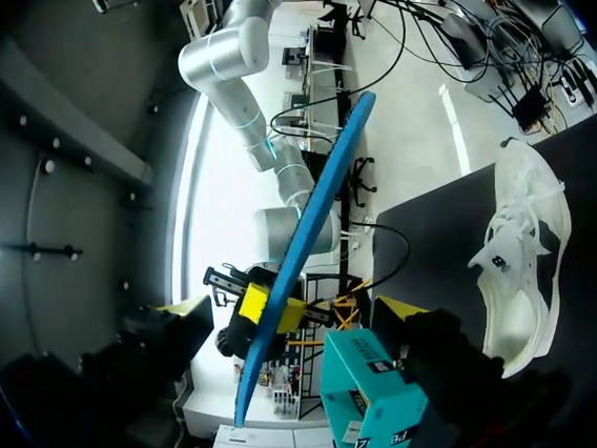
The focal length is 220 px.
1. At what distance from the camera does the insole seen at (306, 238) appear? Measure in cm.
About 9.7 centimetres
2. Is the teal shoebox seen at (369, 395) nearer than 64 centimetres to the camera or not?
Yes
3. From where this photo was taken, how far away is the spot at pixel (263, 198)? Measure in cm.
About 322.5 centimetres
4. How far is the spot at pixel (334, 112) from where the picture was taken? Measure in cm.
About 360.2 centimetres
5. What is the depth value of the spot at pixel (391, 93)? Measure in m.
About 1.938 metres
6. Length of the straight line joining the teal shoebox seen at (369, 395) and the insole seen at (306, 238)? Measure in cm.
About 40.4 centimetres
